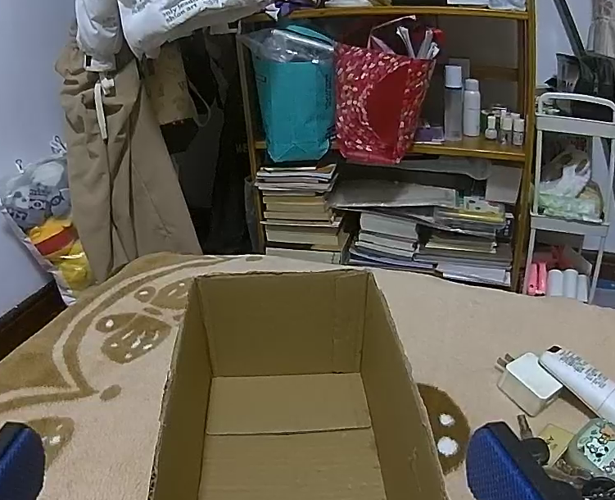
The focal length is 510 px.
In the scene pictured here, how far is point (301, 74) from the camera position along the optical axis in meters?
1.073

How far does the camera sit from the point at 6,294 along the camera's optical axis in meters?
1.228

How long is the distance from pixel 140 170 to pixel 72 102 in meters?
0.248

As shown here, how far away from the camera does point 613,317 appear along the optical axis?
0.519 meters

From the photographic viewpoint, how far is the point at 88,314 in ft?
1.967

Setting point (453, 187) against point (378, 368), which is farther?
point (453, 187)

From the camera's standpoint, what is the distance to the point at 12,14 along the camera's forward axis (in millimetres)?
1112

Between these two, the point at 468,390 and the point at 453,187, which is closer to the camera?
the point at 468,390

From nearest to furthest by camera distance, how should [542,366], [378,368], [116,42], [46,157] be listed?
[378,368] → [542,366] → [116,42] → [46,157]

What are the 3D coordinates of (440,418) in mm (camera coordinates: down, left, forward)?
(140, -114, 401)

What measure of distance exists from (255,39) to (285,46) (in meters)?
0.071

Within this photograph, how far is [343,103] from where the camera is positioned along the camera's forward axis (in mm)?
1069

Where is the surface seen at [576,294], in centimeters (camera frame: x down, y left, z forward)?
(10.2, -68.3, 115.0)

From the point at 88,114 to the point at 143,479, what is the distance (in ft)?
3.249

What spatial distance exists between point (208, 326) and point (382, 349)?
0.489 ft

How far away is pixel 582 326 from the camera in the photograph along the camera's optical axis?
0.508 m

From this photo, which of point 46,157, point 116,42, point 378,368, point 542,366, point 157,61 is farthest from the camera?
point 46,157

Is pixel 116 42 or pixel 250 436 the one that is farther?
pixel 116 42

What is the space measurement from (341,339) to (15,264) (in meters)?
1.171

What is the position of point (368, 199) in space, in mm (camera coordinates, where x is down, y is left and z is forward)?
(-125, -153, 1249)

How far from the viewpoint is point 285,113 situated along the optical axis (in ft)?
3.728

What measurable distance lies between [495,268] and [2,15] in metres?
1.468

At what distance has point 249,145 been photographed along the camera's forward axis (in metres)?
1.253
